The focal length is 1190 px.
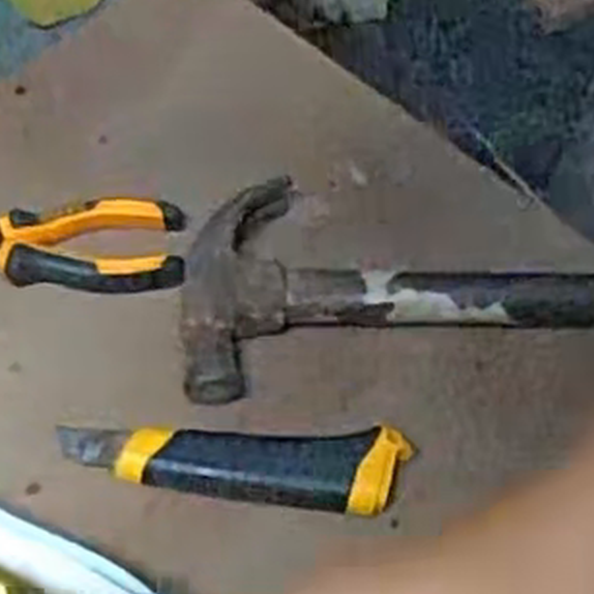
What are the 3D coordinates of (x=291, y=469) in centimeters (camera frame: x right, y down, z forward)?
(-0.3, 8.0, 55.3)

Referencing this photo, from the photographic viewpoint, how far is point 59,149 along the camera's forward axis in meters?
0.691

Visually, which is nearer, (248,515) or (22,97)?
(248,515)

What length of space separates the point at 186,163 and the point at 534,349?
23.0 centimetres

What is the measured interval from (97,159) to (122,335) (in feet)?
0.454

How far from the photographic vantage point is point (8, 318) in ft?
1.980

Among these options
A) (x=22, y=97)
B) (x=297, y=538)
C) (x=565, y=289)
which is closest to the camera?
(x=297, y=538)

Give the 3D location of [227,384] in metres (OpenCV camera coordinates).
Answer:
(-0.034, 0.043, 0.581)

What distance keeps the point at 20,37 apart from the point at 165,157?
4.78 inches

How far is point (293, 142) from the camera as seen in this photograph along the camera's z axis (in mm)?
699

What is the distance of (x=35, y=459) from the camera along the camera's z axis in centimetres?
56.1

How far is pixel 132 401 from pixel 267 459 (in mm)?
79

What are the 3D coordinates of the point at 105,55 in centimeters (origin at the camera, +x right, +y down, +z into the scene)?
(-11.4, -14.3, 70.6)

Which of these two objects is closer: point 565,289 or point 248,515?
point 248,515

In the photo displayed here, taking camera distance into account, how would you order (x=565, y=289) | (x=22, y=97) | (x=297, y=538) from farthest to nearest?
(x=22, y=97)
(x=565, y=289)
(x=297, y=538)

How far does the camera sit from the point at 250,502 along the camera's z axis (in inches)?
21.74

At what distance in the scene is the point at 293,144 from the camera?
2.292 feet

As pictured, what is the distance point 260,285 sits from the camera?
1.959ft

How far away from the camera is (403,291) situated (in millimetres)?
602

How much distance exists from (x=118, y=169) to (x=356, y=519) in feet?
0.874

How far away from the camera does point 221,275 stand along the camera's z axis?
0.595 m

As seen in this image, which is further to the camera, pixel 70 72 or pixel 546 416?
pixel 70 72

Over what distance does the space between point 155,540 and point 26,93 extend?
0.288 metres
